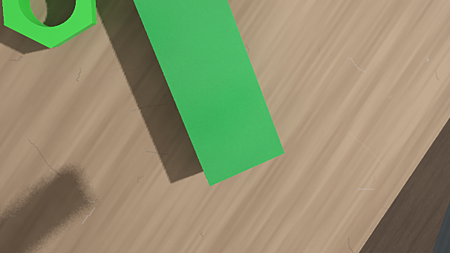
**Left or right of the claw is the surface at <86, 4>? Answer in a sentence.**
For the surface at <86, 4>, it's left.

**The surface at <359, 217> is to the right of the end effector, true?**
Yes.

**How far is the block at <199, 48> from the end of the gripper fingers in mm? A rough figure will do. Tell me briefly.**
93 millimetres in a straight line.

